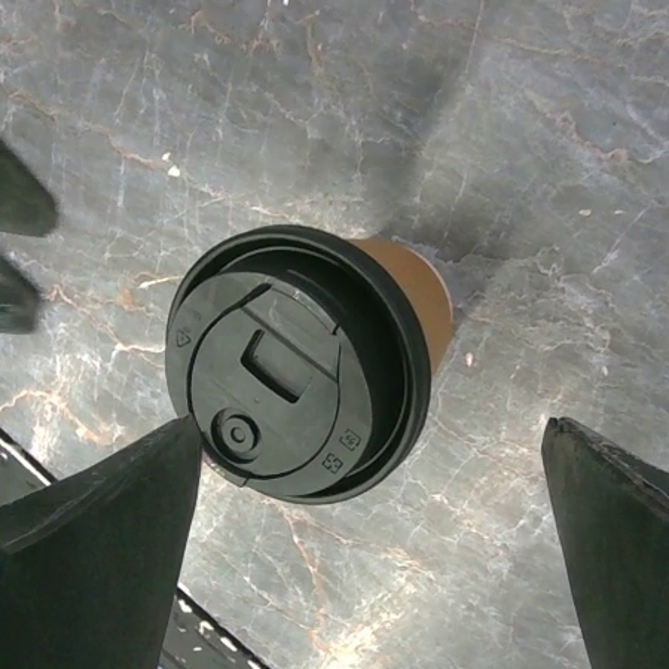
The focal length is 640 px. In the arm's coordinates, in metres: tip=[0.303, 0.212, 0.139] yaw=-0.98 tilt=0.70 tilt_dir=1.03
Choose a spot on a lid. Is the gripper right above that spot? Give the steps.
Lid: pixel (299, 378)
Where the gripper would land: (418, 384)
Offset right in the picture ≈ -0.033 m
Offset up in the picture ≈ 0.001 m
Picture right, in the arm's axes = (cos(yaw), sin(yaw)) = (cos(-0.98), sin(-0.98)) = (0.557, -0.830)
Picture up, in the arm's axes = (-sin(yaw), cos(yaw)) = (0.830, 0.557)
Move = offset right × picture right + offset up × picture up = -0.033 × (0.557, -0.830) + 0.001 × (0.830, 0.557) = (-0.018, 0.028) m
Target = tip + move = (0.303, 0.212) + (-0.018, 0.028) = (0.285, 0.240) m
Distance to move = √((-0.018)² + 0.028²) = 0.033 m
Lined up (within 0.02 m)? 0.033 ≥ 0.02, so no
